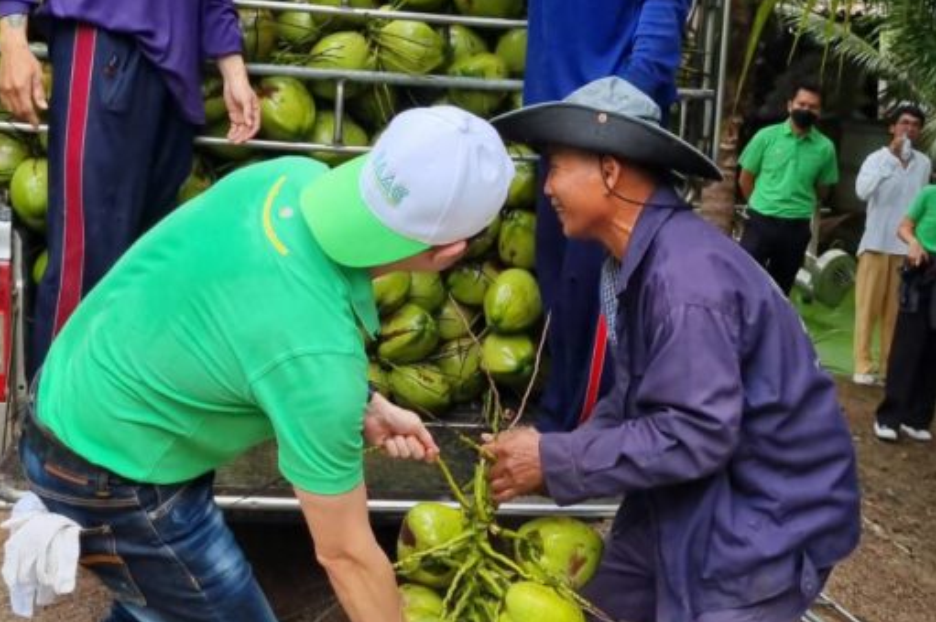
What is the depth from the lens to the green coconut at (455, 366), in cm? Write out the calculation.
Edge pixels: (458, 340), (458, 402)
Actual size parallel to the image plane ≈ 18.4 cm
Size in the image = 402 − 340 = 62 px
Focal length ≈ 1450 px
Depth = focal length × actual size / size in the image = 1450 × 18.4 / 62 = 430.3 cm
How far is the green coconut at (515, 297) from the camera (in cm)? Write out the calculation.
Edge pixels: (511, 268), (511, 334)
Actual size parallel to the image plane ≈ 19.1 cm
Size in the image = 334 − 268 = 66 px
Depth = focal length × actual size / size in the image = 1450 × 19.1 / 66 = 419.6 cm
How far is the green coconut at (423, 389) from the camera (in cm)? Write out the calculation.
Edge pixels: (387, 388), (451, 388)
Actual size parallel to the image plane ≈ 18.4 cm
Size in the image = 451 − 387 = 64 px
Depth = focal length × actual size / size in the image = 1450 × 18.4 / 64 = 416.9 cm
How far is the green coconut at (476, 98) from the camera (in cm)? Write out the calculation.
Edge pixels: (485, 50), (485, 118)
Actual size parallel to the image plane ≈ 20.1 cm
Size in the image = 118 − 50 = 68 px
Depth = focal length × actual size / size in the image = 1450 × 20.1 / 68 = 428.6 cm
